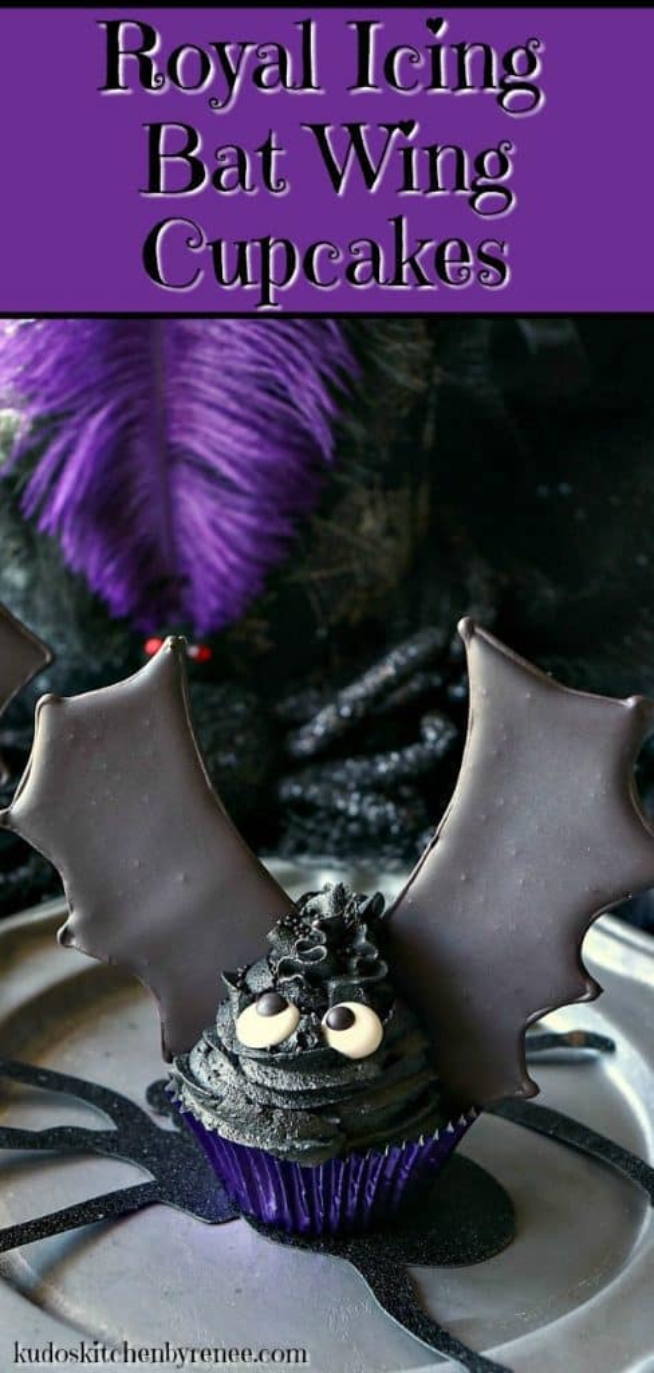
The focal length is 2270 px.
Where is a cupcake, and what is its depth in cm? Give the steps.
Location: (319, 1078)
Opposite edges: (311, 894), (324, 1232)
Span in pixels = sqrt((324 - 311)**2 + (1232 - 894)**2) = 338 px
Physical span ~ 7.8 cm
Depth = focal length * physical span / span in pixels = 2270 * 7.8 / 338 = 52.4 cm
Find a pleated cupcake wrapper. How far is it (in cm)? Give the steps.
Location: (329, 1183)
Opposite edges: (224, 1183), (440, 1165)
Span in pixels = sqrt((440 - 224)**2 + (1183 - 1165)**2) = 217 px
Physical span ~ 5.1 cm
Depth = focal length * physical span / span in pixels = 2270 * 5.1 / 217 = 53.4 cm
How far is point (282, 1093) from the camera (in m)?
0.515
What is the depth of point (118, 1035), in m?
0.641
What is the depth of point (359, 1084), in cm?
51.5
